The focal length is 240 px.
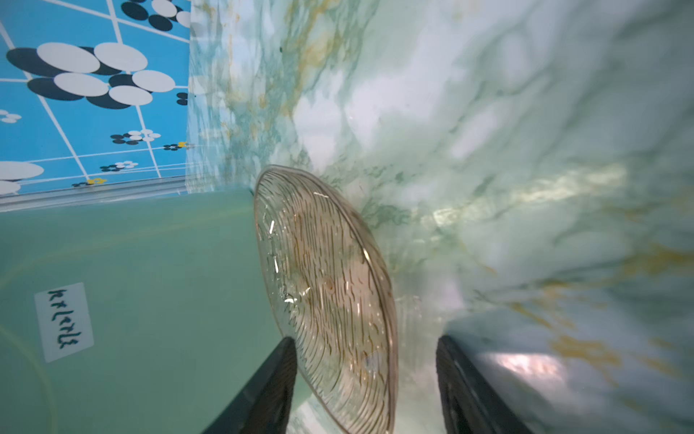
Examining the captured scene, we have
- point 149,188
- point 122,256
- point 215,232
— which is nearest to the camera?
point 122,256

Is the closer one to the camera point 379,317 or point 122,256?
point 379,317

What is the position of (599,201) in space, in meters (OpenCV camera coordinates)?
(0.051, -0.002, 0.053)

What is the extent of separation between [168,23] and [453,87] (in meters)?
0.440

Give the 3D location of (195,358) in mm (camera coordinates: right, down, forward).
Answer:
(-125, 102, 177)

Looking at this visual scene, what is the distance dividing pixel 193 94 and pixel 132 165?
456 millimetres

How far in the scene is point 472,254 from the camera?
79 millimetres

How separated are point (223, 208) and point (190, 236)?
0.112 ft

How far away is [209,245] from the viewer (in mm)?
201

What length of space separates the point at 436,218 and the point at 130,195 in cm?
97.0

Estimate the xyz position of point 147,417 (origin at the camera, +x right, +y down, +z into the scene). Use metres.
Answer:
(-0.141, 0.124, 0.155)

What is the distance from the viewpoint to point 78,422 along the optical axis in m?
0.138

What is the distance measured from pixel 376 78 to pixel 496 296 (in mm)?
83

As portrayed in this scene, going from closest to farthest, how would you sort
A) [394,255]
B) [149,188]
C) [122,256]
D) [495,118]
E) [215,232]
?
[495,118] < [394,255] < [122,256] < [215,232] < [149,188]

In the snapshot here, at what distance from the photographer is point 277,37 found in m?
0.143

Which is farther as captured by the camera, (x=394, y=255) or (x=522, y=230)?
(x=394, y=255)

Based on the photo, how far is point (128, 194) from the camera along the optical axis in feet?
2.361

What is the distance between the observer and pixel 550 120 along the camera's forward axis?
5.7 cm

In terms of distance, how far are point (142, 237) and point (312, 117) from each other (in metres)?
0.154

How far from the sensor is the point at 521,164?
6.3 centimetres

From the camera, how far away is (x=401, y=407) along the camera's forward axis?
0.126 meters

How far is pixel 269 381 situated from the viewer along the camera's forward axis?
0.227 ft

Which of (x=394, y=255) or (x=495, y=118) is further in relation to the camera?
(x=394, y=255)
